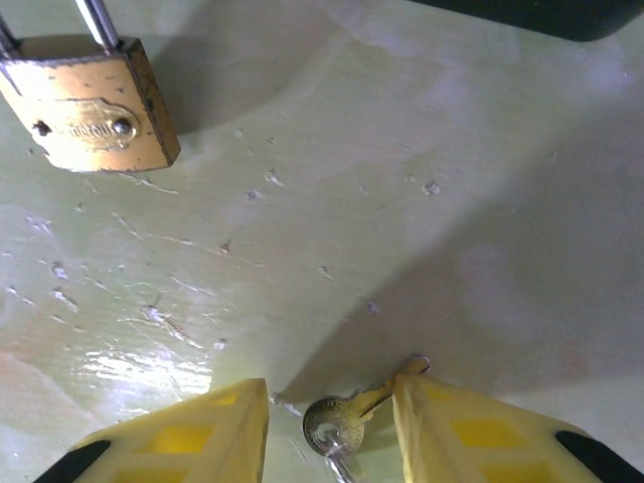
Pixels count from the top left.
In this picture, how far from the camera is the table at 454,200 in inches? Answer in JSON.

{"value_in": 3.7}

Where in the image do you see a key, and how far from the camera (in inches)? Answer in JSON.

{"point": [343, 422], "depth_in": 3.7}

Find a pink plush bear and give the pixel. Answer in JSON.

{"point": null}

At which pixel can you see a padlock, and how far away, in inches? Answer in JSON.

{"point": [86, 106], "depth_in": 3.0}

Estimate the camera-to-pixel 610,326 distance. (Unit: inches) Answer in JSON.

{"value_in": 3.6}

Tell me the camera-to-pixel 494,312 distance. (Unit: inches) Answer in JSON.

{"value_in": 3.7}

